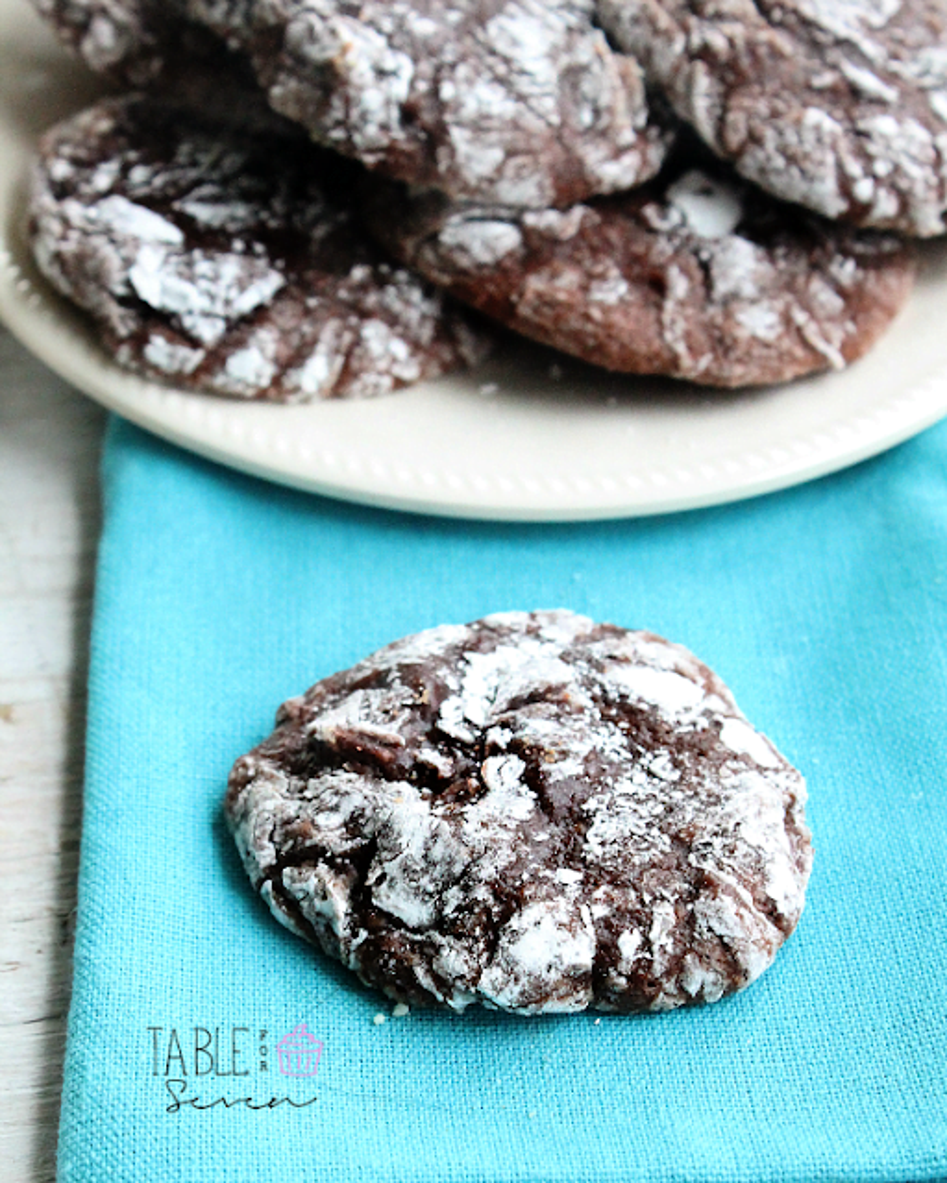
The round cookie located at (526, 823) and the surface at (0, 239): which is further from the camera?
Options: the round cookie located at (526, 823) | the surface at (0, 239)
the surface at (0, 239)
Does the surface at (293, 442) fall at a range of less than 50 centimetres from the camera?
Options: Yes | No
Yes
How far off is the surface at (849, 821) from whoever took this picture?
Options: 40.8 centimetres | 16.0 centimetres | 25.5 centimetres
25.5 centimetres
Report the depth value at the surface at (248, 472).
Options: 14.6 centimetres | 29.3 centimetres | 59.0 centimetres | 118.8 centimetres
29.3 centimetres
